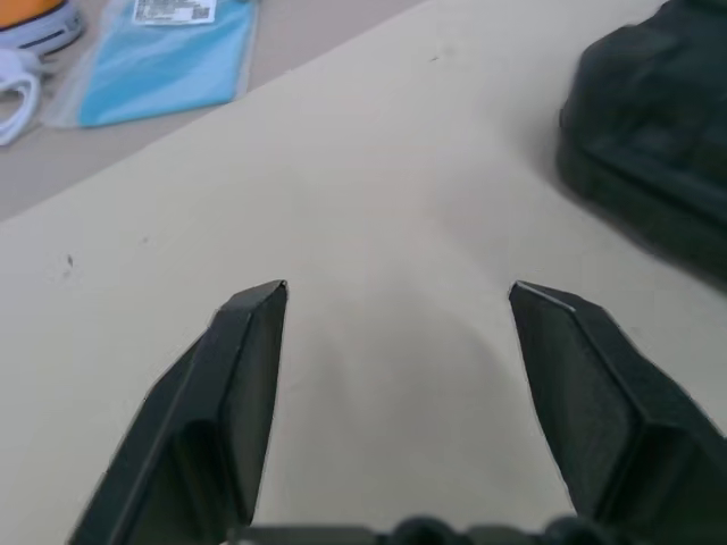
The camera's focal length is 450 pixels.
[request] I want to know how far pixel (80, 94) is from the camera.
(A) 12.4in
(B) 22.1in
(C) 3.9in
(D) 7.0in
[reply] (A) 12.4in
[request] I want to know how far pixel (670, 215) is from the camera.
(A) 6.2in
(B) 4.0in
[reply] (A) 6.2in
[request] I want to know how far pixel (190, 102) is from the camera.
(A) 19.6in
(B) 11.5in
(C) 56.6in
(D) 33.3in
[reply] (B) 11.5in
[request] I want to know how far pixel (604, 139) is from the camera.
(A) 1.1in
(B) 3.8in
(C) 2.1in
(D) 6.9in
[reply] (D) 6.9in
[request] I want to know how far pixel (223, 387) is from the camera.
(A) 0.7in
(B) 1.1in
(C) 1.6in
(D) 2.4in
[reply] (D) 2.4in
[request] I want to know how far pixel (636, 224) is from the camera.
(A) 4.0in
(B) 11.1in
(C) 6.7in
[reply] (C) 6.7in
